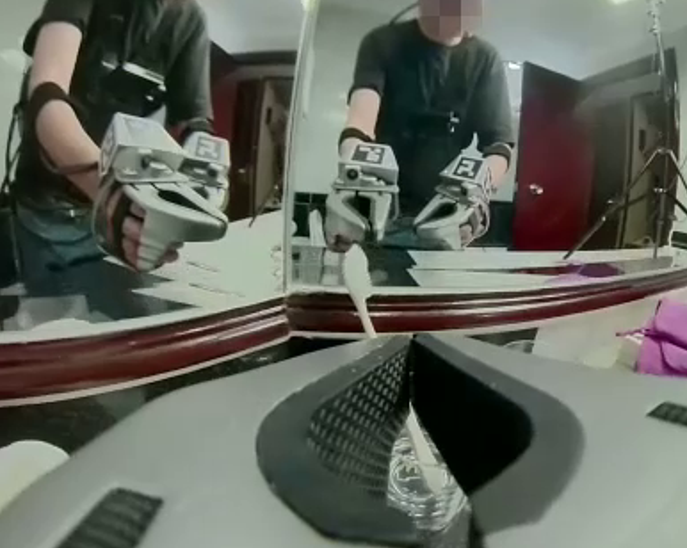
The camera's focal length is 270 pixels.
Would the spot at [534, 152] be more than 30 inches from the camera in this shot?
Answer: yes
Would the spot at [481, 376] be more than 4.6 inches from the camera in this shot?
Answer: no
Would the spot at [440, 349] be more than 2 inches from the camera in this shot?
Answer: yes
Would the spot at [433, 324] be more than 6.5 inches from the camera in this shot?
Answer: yes
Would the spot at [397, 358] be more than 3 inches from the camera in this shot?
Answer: yes
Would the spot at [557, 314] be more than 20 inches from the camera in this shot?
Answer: no
